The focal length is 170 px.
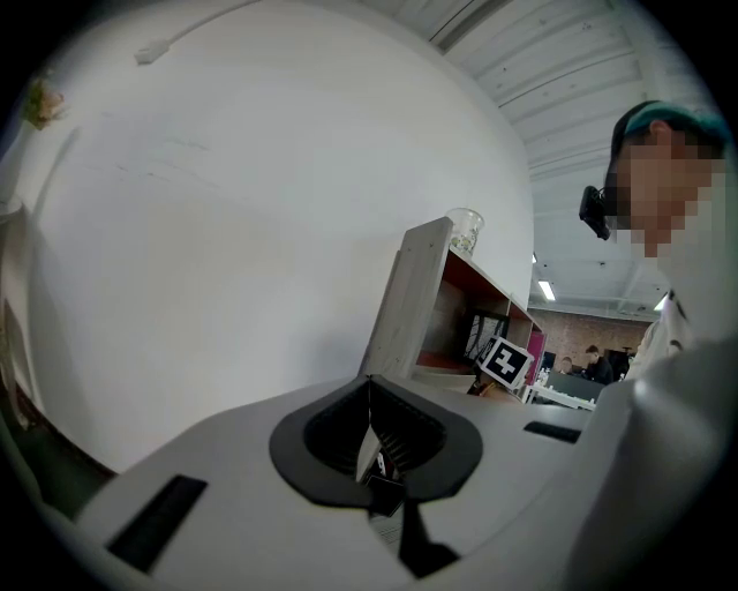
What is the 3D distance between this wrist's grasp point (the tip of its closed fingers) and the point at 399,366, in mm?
189

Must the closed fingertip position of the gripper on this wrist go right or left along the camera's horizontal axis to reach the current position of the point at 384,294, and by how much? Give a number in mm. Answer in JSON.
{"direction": "right", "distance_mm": 29}

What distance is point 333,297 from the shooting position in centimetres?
33.9

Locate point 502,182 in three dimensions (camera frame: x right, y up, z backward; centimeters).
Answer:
(65.3, 54.2, -63.8)

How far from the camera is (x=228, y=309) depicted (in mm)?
254

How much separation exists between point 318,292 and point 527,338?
778 mm

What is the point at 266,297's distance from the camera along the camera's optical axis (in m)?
0.28

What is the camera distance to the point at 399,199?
389 mm

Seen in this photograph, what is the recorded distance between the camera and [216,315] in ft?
0.80

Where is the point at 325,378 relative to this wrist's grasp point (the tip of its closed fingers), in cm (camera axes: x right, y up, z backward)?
(-9.7, -12.4, -23.1)

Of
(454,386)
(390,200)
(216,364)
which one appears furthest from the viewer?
(454,386)

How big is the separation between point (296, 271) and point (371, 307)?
171 mm

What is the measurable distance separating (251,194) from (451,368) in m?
0.51

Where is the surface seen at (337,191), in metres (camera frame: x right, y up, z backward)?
(-0.063, 0.212, -0.324)

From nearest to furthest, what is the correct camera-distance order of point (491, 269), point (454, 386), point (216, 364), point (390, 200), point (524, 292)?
point (216, 364) → point (390, 200) → point (454, 386) → point (491, 269) → point (524, 292)

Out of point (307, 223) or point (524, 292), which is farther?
point (524, 292)

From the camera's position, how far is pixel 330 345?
1.122ft

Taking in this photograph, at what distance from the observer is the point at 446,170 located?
0.46 m

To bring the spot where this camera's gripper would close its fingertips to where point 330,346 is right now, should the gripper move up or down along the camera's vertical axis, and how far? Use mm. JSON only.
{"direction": "down", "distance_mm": 54}

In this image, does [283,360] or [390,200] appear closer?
[283,360]

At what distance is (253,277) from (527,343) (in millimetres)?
899

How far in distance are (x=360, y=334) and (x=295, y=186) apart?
327mm

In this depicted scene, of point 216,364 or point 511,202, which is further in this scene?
point 511,202

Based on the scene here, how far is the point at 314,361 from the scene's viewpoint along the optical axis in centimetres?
32.9

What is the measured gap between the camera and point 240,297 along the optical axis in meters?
0.26

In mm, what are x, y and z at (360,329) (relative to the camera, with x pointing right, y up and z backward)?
(-17, -76, -369)

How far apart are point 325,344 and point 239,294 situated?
186 mm
